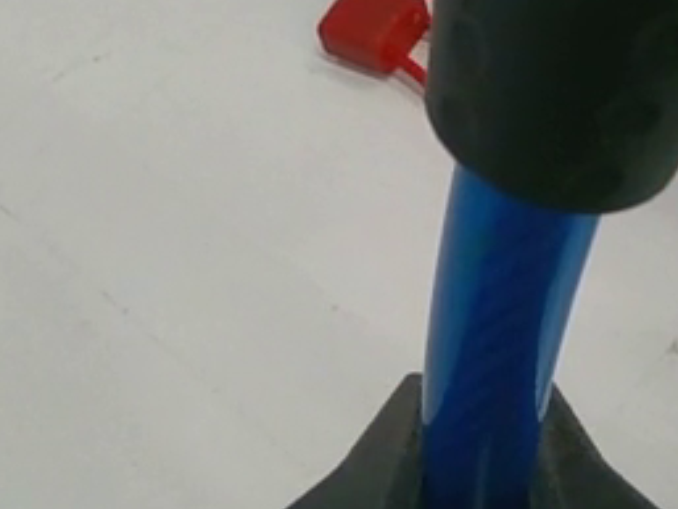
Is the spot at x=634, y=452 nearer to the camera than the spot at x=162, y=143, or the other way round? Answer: The spot at x=634, y=452
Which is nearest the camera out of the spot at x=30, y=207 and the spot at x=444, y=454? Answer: The spot at x=444, y=454
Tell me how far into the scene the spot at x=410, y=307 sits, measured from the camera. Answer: Approximately 34.6 centimeters
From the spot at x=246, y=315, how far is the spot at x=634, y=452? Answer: Approximately 14.4 centimeters
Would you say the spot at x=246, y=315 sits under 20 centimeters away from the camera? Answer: No
